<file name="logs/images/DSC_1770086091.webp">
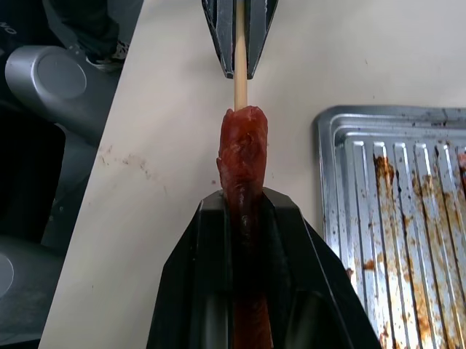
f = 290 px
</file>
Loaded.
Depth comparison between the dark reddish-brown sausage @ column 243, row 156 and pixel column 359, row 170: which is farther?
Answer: pixel column 359, row 170
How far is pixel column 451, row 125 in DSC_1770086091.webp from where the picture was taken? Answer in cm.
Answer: 16.2
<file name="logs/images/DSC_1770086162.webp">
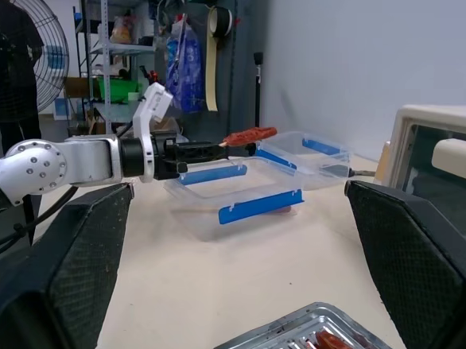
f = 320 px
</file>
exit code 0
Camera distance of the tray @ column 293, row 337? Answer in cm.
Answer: 24.7
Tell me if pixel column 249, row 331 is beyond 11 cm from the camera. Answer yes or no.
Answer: Yes
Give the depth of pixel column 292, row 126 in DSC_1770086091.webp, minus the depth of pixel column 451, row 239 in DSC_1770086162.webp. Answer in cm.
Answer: 11.1
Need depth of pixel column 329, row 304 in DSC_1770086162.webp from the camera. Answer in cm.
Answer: 27.5
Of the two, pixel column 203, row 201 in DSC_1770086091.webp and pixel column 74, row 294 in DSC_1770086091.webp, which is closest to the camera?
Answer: pixel column 203, row 201 in DSC_1770086091.webp
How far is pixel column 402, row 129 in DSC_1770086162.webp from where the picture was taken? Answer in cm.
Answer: 36.5
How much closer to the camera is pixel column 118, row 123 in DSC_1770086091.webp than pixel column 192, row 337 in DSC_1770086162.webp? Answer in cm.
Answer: 6.4
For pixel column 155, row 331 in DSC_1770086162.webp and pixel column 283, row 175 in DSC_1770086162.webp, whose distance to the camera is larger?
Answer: pixel column 283, row 175 in DSC_1770086162.webp
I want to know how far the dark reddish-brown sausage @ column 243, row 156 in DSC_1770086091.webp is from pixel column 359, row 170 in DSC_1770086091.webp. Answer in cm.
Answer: 10.6
